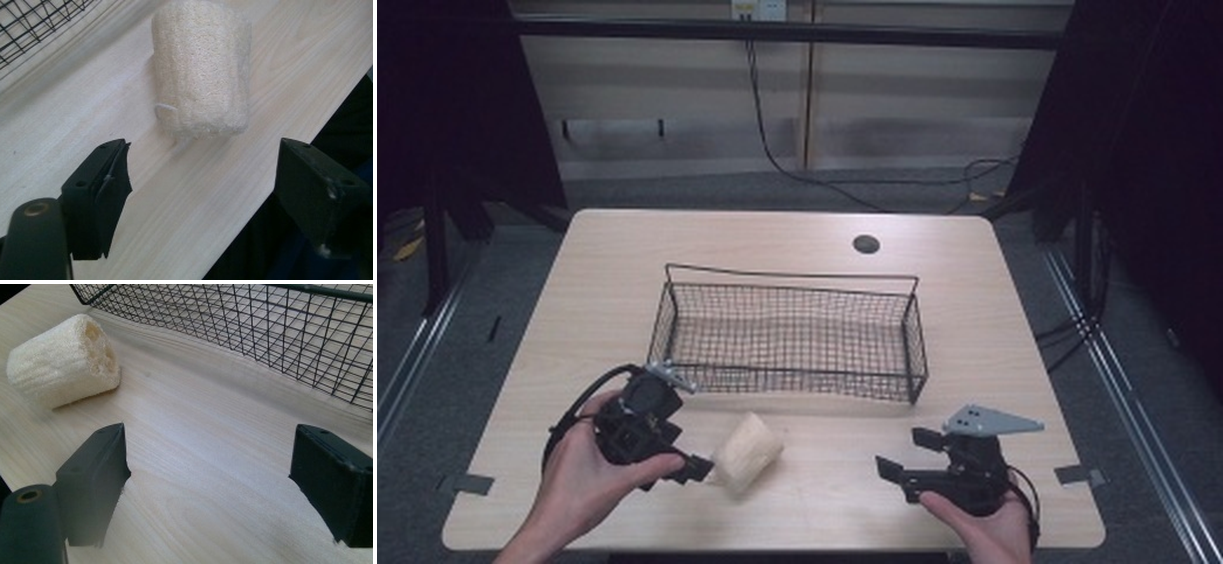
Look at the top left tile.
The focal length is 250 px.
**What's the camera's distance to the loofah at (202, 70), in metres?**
Maybe 0.142 metres.

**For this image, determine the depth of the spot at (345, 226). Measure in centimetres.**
7.0 centimetres, roughly.

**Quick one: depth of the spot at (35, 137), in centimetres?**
The camera is 17.3 centimetres from the spot at (35, 137).

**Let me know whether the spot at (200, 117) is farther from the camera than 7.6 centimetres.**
yes

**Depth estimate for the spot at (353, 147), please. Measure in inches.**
11.2 inches or so.

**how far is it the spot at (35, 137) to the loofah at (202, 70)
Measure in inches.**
About 4.9 inches.

